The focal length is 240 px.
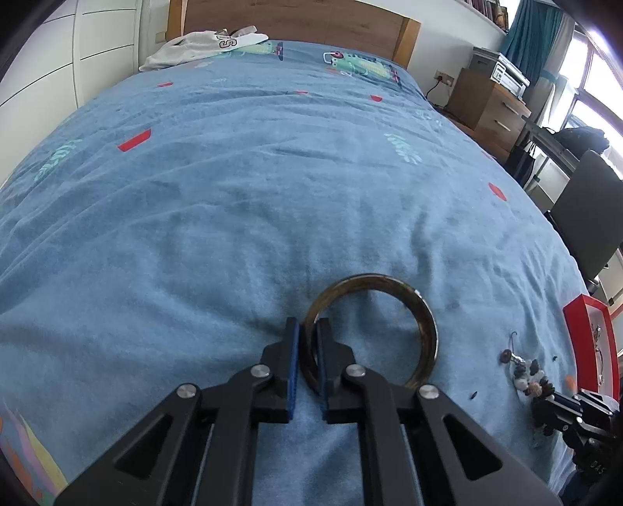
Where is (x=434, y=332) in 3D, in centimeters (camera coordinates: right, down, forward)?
(7.0, 3.9, 11.5)

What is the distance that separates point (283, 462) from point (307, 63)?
1136 millimetres

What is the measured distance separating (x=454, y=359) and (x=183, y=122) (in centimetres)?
35.3

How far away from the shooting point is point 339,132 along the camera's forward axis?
26.9 cm

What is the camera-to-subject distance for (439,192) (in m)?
0.231

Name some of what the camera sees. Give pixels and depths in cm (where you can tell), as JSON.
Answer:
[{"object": "red jewelry box", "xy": [592, 342]}, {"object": "dark brown bangle", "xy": [422, 323]}, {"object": "bracelet", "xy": [525, 373]}, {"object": "white garment", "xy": [202, 43]}, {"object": "blue bedspread", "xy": [233, 194], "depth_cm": 16.1}]

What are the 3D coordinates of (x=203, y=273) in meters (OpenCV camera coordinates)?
(-0.057, 0.006, 0.123)

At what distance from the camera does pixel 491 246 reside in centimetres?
19.4

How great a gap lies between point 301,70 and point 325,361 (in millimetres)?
827

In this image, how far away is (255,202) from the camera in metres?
0.159

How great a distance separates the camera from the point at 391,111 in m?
0.438

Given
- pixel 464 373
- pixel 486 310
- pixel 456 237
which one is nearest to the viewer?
pixel 464 373

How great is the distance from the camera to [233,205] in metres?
0.154

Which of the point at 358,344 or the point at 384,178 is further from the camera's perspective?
the point at 384,178

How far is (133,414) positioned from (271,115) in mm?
331

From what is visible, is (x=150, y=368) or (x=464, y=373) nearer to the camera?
(x=150, y=368)

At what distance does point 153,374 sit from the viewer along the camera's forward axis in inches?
3.38

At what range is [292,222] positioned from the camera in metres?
0.154
